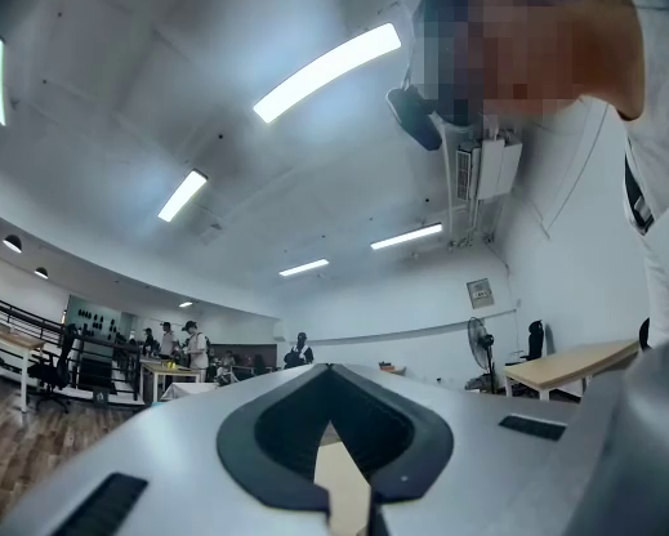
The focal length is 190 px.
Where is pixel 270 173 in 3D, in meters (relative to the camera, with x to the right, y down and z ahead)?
(-0.955, -1.411, 2.631)

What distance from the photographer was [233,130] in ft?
6.50

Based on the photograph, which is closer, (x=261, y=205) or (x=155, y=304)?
(x=261, y=205)

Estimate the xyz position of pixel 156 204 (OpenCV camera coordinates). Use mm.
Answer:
(-3306, -1188, 2745)

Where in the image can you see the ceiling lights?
[326, 70]

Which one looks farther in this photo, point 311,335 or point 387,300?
point 311,335

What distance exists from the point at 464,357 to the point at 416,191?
3.27 meters

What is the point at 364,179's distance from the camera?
274.9 centimetres

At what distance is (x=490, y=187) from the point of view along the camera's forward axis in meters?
2.02

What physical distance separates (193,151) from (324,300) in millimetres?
4225

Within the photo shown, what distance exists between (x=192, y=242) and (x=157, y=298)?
349.4 centimetres

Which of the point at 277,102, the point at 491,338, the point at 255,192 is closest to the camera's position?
the point at 277,102

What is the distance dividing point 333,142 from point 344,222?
156.4 cm

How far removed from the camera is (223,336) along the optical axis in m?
6.46

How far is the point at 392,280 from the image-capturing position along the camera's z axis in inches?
171.21

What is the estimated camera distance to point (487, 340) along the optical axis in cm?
221.3

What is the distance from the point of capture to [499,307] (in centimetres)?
310.0

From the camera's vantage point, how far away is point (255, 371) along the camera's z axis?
4819 mm
